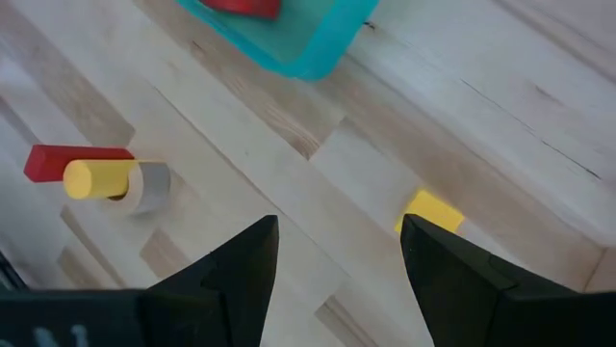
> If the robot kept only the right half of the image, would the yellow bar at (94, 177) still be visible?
No
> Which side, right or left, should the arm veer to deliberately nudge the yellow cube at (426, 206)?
Right
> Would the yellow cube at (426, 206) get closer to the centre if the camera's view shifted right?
Yes
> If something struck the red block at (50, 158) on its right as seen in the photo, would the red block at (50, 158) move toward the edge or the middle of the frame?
The edge
